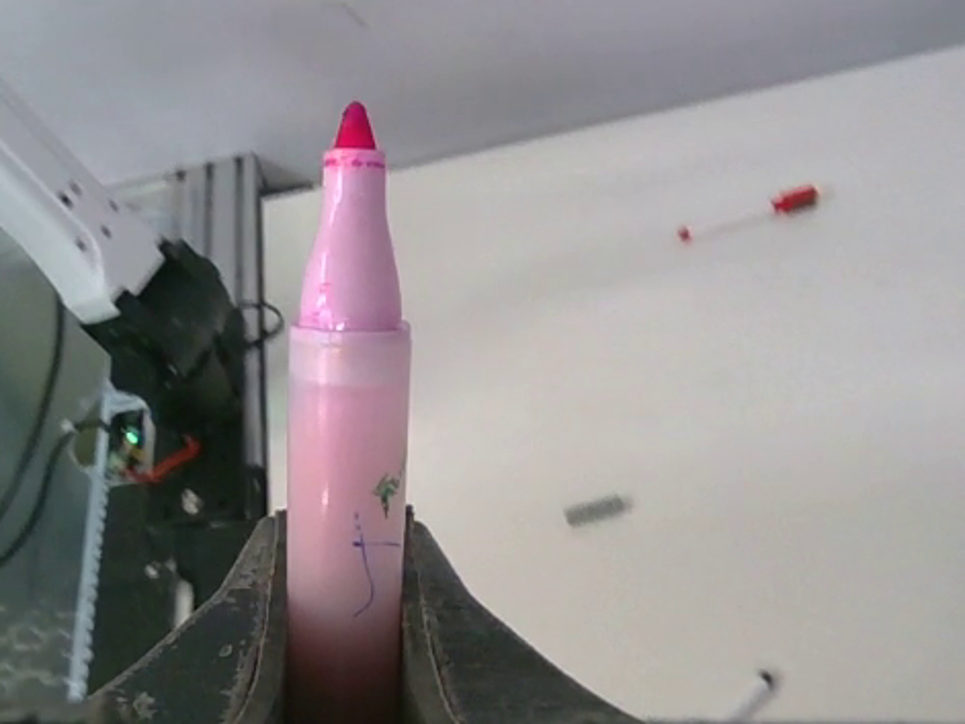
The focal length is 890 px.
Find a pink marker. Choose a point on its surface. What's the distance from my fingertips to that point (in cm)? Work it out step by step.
Where the fingertips would meet: at (347, 533), depth ≈ 14.9 cm
Pink marker: at (347, 335), depth ≈ 9.9 cm
Ahead = object depth − fingertip depth = 9.9 − 14.9 = -5.0 cm
Right of the fingertips ≈ 0.0 cm
Down from the fingertips ≈ -2.8 cm
Distance = √(ahead² + right² + down²) = √((-5.0)² + 0.0² + (-2.8)²) = 5.7 cm
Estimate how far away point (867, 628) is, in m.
0.485
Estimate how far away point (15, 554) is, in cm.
63.4
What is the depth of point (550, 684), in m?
0.082
